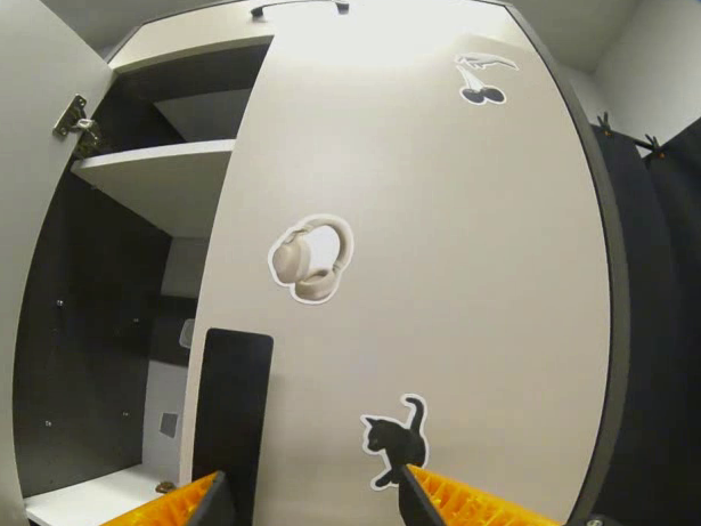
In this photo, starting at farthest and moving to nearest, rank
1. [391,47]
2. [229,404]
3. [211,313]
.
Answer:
[391,47]
[211,313]
[229,404]

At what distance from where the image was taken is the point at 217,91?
411mm

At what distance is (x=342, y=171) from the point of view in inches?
8.99

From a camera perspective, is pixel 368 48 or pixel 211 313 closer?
pixel 211 313

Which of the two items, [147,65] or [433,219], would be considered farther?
[147,65]

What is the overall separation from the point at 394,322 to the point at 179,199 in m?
0.357

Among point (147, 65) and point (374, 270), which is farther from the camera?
point (147, 65)

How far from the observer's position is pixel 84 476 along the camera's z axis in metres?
0.316

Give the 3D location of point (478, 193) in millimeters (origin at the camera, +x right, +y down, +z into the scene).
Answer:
(81, -51, 218)

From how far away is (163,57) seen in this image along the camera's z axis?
1.083 ft

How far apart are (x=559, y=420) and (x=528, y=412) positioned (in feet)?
0.077

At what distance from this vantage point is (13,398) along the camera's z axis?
0.227 metres

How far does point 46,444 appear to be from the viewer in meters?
0.265

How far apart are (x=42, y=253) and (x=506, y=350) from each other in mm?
430

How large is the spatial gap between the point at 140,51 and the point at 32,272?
0.337 meters

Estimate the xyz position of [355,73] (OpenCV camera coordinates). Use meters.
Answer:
(0.009, -0.179, 0.266)

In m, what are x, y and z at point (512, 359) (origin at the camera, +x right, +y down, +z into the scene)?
(0.091, 0.058, 0.182)

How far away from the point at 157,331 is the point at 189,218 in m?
0.234

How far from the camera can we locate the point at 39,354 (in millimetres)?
280

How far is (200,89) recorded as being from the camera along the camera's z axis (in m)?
0.403

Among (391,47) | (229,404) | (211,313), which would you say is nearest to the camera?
(229,404)

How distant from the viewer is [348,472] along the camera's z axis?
0.164m
